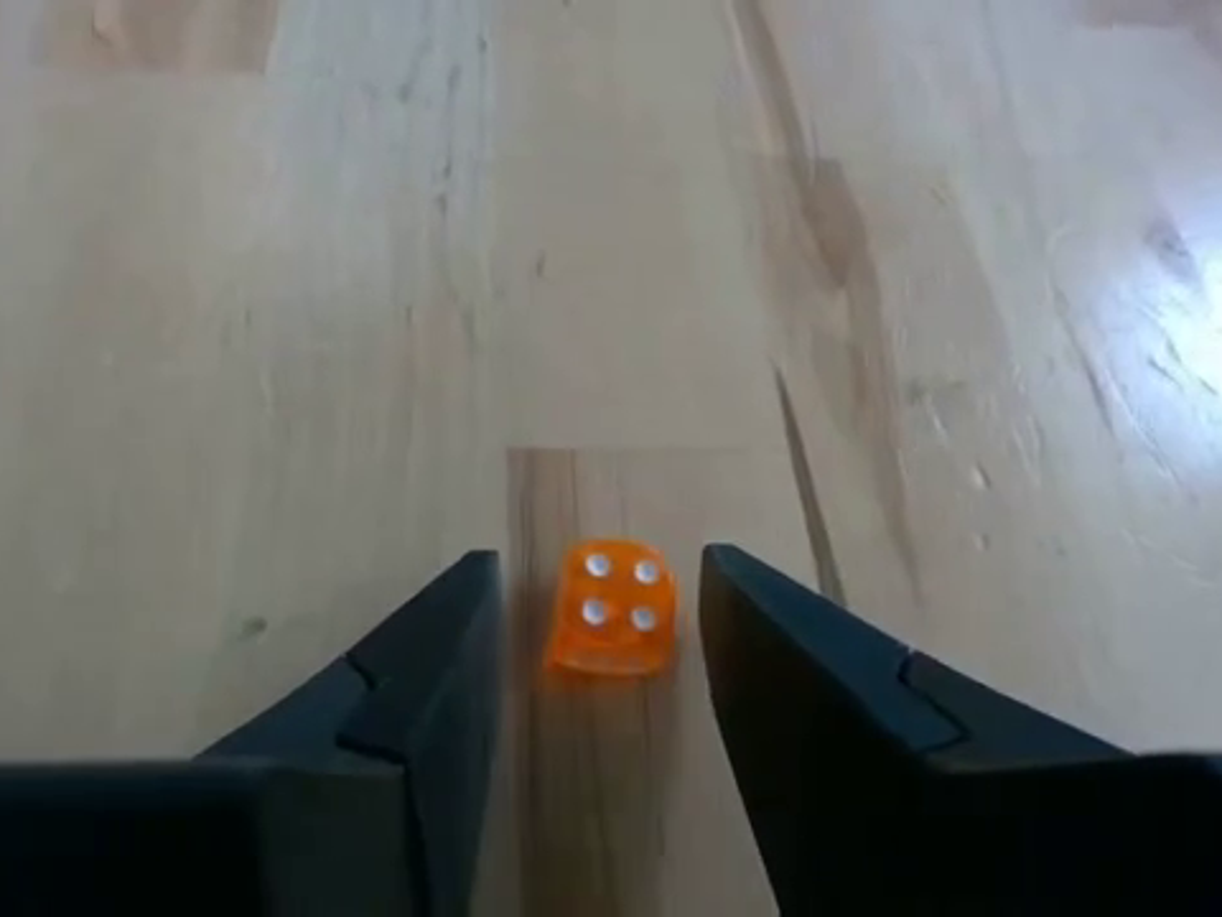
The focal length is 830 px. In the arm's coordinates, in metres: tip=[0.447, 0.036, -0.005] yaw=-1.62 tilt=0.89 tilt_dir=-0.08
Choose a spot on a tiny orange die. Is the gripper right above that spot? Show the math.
Tiny orange die: at (614, 612)
Where the gripper would land: (617, 594)
Offset right in the image ≈ -0.001 m
Offset up in the image ≈ -0.003 m
Image right, in the arm's axes = (cos(yaw), sin(yaw)) = (cos(-1.62), sin(-1.62)) = (-0.049, -0.999)
Image up, in the arm's axes = (-sin(yaw), cos(yaw)) = (0.999, -0.049)
Move = offset right × image right + offset up × image up = -0.001 × (-0.049, -0.999) + (-0.003) × (0.999, -0.049) = (-0.003, 0.001) m
New position = tip + move = (0.447, 0.036) + (-0.003, 0.001) = (0.444, 0.037) m
Length of the move = √((-0.003)² + 0.001²) = 0.003 m
Lined up (within 0.02 m)? 0.003 < 0.02, so yes
